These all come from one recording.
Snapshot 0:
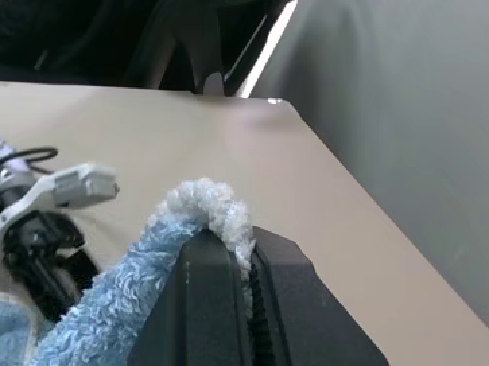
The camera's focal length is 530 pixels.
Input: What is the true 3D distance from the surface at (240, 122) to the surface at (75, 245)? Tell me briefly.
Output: approx 48.6 centimetres
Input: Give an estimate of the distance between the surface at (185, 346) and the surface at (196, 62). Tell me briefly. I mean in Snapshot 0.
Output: Best guess: 82.0 centimetres.
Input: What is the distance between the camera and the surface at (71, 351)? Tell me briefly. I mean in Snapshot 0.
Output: About 8.8 centimetres from the camera.
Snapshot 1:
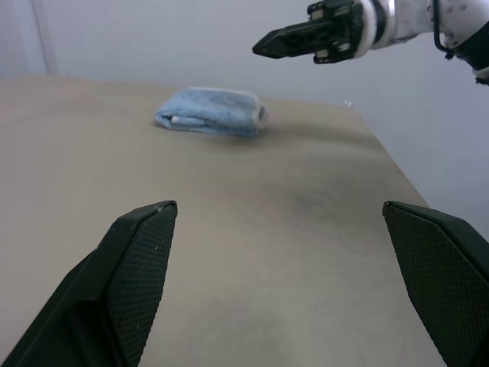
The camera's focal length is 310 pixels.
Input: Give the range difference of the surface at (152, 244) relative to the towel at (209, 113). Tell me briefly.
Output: -36.6 centimetres.
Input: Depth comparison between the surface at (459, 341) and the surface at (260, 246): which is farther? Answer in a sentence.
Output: It's the surface at (260, 246).
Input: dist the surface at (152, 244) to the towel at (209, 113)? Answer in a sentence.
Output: It's about 38.5 centimetres.
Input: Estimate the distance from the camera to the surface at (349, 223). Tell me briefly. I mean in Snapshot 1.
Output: 29.1 centimetres or so.
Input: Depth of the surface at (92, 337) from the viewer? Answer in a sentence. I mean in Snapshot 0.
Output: It's 8.7 centimetres away.
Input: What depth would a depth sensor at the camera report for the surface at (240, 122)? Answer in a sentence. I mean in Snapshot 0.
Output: It's about 85.7 centimetres away.
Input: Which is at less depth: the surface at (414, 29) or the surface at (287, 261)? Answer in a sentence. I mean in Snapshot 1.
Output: The surface at (287, 261) sits closer.
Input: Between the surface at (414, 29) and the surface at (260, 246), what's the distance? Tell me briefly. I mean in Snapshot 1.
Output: Looks like 28.7 centimetres.
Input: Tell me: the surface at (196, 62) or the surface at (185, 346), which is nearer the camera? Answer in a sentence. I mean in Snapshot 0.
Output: Pretty sure it's the surface at (185, 346).
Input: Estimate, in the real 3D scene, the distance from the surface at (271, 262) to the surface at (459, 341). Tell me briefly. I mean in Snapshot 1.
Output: approx 17.1 centimetres
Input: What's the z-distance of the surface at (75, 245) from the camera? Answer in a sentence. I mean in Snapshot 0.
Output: Its depth is about 41.1 centimetres.
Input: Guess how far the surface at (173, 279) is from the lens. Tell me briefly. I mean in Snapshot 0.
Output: Somewhere near 7.7 centimetres.
